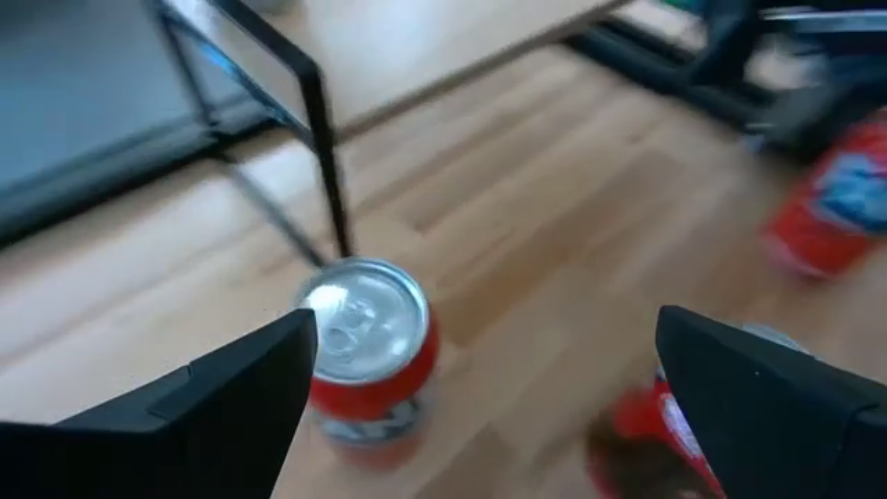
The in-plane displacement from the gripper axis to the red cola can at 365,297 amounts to 4.3 cm left and 2.2 cm down.
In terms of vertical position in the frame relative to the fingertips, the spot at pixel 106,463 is further down.
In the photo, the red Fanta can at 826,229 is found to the right of the gripper.
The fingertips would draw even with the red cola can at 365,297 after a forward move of 6.5 cm.
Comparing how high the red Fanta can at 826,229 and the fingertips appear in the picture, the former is higher.
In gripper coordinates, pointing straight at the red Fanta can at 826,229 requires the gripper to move down.
